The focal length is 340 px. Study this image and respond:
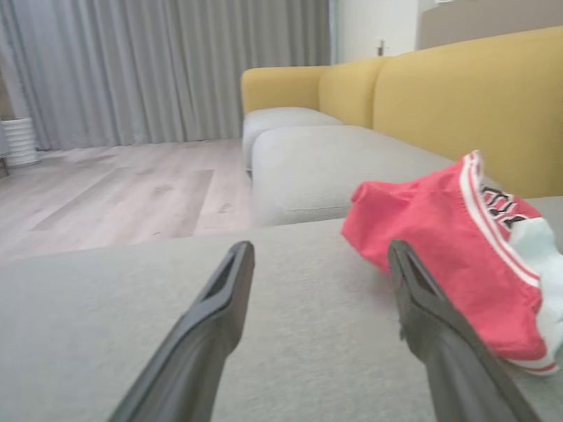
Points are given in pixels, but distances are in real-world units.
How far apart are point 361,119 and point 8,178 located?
2409mm

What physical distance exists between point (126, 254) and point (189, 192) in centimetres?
156.9

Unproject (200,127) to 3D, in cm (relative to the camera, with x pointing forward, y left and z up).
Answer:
(362.7, 81.1, 84.7)

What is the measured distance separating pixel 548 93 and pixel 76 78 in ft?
12.419

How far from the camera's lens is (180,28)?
332.7cm

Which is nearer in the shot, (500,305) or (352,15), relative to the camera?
(500,305)

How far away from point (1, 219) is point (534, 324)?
213.1 cm

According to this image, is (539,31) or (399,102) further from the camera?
(399,102)

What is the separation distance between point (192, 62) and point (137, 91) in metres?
0.601

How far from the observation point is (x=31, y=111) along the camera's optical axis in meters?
3.415

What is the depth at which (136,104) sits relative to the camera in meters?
3.494

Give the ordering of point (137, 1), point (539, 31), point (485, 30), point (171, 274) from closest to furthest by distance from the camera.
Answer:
point (171, 274), point (539, 31), point (485, 30), point (137, 1)

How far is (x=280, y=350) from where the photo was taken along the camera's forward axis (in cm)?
25.0

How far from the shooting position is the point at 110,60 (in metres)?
3.357

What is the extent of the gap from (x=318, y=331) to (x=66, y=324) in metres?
0.218

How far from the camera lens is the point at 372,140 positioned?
3.757 feet

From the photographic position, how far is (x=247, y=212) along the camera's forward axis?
1616 mm

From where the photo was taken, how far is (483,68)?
2.795 feet

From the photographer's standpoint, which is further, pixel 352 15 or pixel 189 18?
pixel 189 18

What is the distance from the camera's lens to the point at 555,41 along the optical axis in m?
0.652

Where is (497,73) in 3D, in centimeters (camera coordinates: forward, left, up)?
(79.6, -53.1, 34.2)

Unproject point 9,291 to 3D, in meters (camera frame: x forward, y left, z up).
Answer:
(0.383, 0.288, -0.086)

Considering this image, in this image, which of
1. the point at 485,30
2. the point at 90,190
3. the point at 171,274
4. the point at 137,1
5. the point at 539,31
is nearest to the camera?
the point at 171,274
